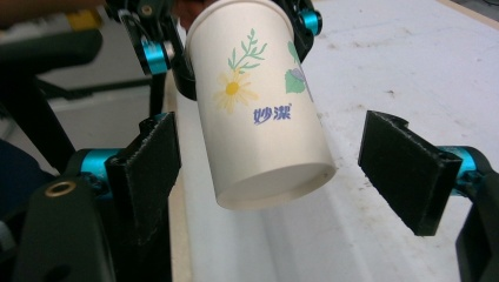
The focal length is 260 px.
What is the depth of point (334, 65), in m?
0.359
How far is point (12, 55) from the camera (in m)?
0.349
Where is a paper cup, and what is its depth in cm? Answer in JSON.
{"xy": [271, 160], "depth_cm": 9.2}
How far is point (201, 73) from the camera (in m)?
0.115
